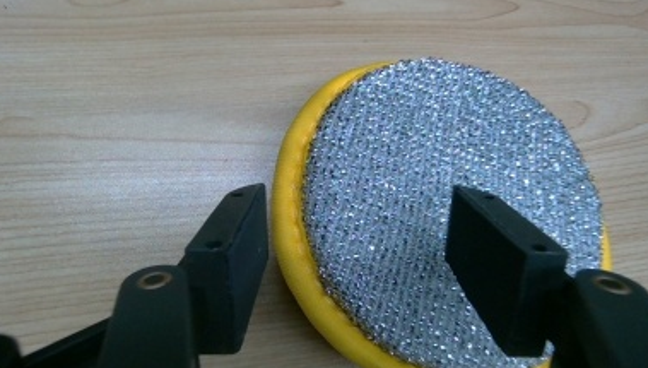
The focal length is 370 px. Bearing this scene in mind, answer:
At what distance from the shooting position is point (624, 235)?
0.16 meters

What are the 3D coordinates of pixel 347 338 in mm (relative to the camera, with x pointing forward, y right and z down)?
(102, 7, 43)

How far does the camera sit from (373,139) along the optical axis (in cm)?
11.9

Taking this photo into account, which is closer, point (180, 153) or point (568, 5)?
point (180, 153)

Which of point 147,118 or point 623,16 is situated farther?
point 623,16

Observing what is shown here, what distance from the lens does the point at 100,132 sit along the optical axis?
5.19 inches

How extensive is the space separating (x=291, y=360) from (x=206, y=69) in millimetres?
113

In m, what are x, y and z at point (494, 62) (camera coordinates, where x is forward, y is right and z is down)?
(0.181, 0.083, -0.059)

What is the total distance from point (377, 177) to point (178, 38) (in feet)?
0.33

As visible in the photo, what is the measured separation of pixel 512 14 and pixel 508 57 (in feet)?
0.10

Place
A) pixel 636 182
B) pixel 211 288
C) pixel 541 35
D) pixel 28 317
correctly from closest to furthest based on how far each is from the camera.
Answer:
pixel 211 288 < pixel 28 317 < pixel 636 182 < pixel 541 35

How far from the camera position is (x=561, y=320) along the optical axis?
0.07 meters

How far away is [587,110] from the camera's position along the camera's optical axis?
182 mm

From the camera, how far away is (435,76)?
0.430ft

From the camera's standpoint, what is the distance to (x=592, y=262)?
4.49 inches

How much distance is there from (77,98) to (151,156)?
35 millimetres

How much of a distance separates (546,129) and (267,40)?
0.12m

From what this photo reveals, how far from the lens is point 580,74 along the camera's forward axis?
19.0cm

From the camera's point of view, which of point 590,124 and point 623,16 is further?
point 623,16

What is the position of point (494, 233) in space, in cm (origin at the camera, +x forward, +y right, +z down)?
(7.6, 3.5, 1.0)

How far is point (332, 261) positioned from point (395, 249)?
0.02 meters

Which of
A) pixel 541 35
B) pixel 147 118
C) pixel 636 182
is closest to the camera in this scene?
pixel 147 118

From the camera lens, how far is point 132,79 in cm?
14.1
